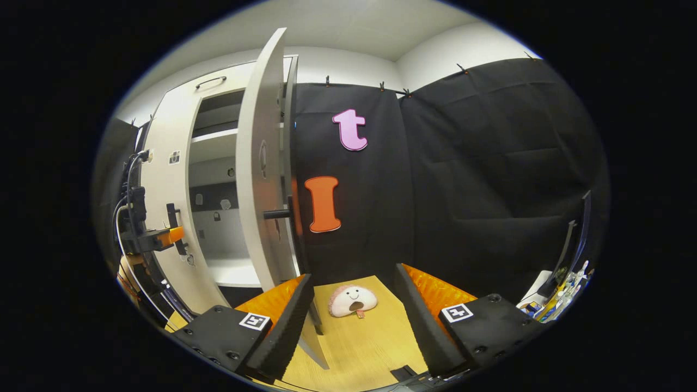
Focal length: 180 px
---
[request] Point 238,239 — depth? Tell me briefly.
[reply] Its depth is about 9.9 inches.
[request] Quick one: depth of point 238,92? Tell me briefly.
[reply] I'd estimate 5.7 inches.
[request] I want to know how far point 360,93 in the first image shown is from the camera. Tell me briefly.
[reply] It's roughly 16.3 inches from the lens.
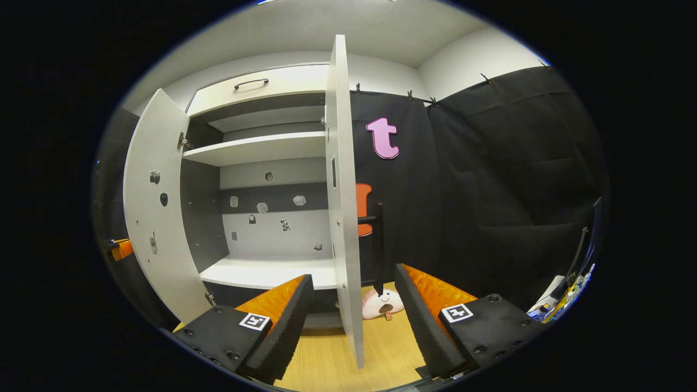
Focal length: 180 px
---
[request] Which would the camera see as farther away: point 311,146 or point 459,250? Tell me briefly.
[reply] Point 459,250, it's more distant.
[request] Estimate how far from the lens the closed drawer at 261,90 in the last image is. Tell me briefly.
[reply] It's roughly 6.2 inches from the lens.
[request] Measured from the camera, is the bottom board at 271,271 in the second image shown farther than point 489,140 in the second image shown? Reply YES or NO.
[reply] NO
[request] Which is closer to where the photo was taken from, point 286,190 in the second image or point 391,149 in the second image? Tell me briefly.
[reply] Point 286,190 in the second image, I think.
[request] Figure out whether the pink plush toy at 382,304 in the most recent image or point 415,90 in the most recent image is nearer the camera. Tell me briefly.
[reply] Looks like the pink plush toy at 382,304 in the most recent image.
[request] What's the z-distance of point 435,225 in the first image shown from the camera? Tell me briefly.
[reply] Its depth is about 15.5 inches.
